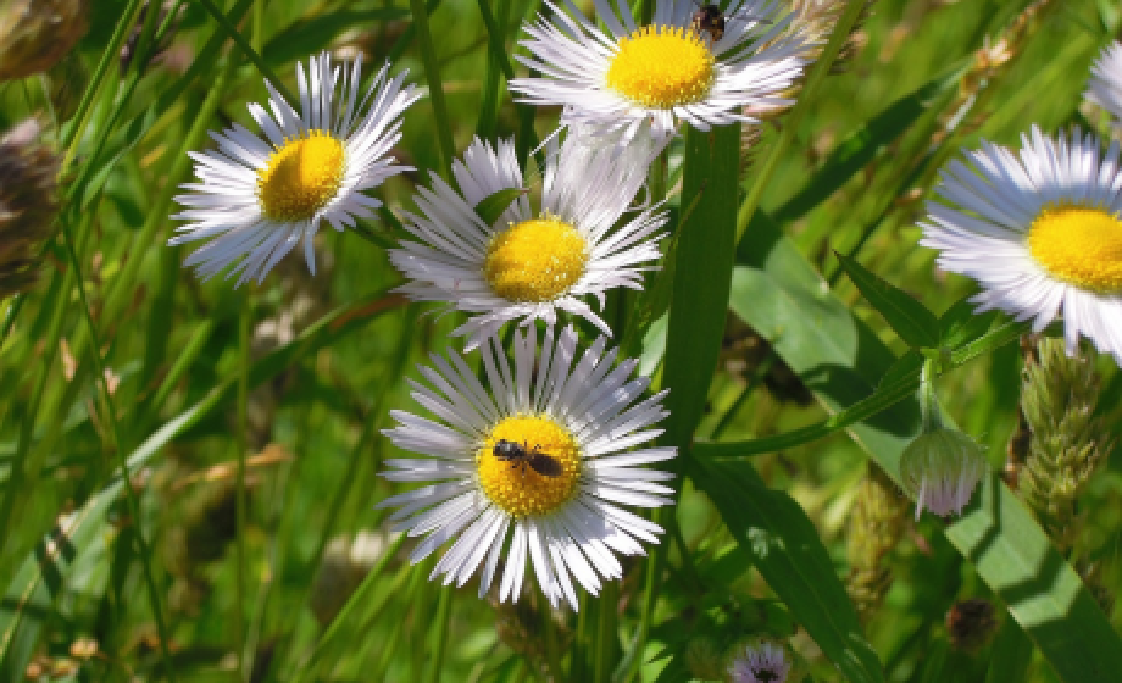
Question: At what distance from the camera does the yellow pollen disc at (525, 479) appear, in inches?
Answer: Around 7.1 inches.

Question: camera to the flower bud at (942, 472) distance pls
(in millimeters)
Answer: Around 173 millimeters.

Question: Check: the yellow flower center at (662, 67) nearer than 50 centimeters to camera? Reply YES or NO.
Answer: YES.

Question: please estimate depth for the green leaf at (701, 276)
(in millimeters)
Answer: Around 187 millimeters.

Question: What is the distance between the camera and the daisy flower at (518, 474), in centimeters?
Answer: Around 17.9 centimeters.

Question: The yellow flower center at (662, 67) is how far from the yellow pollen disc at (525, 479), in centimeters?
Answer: Around 5.1 centimeters.

